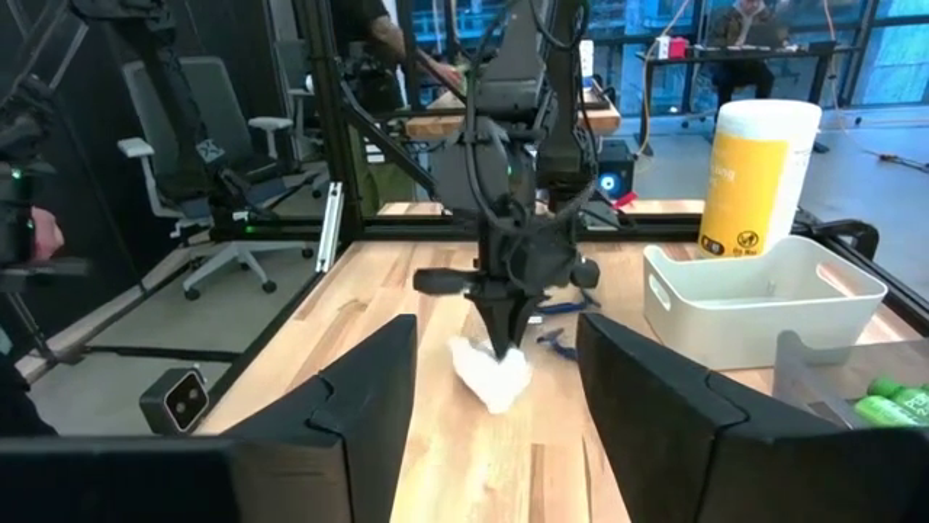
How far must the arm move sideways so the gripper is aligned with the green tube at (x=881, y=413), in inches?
The TCP must translate sideways to align with the green tube at (x=881, y=413), by 12.7 in to the right.
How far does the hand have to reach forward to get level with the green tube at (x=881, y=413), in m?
Looking down the gripper's axis, the fingertips are behind the green tube at (x=881, y=413) by 0.210 m.
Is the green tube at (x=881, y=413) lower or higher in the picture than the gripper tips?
The green tube at (x=881, y=413) is lower in the picture.
